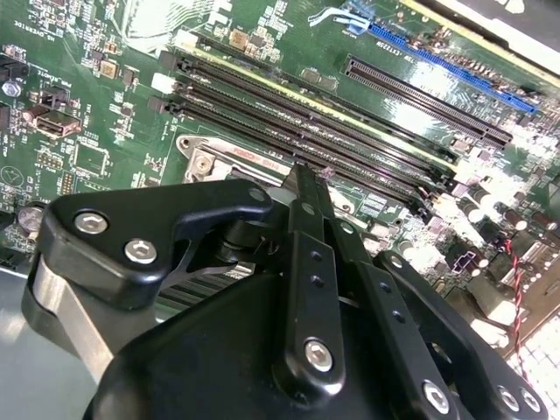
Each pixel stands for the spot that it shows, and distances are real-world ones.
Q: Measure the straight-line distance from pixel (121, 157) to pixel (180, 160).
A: About 3.2 cm.
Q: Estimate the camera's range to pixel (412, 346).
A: About 7.5 cm.
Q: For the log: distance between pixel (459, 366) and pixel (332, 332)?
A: About 4.6 cm.
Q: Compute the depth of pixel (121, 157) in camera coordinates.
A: About 18.5 cm.
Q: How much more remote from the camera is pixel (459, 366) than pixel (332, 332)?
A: About 2.1 cm.
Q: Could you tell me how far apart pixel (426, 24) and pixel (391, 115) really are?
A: About 7.5 cm.
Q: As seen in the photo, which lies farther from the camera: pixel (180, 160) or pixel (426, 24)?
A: Pixel (180, 160).
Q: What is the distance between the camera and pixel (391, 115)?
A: About 17.1 cm.
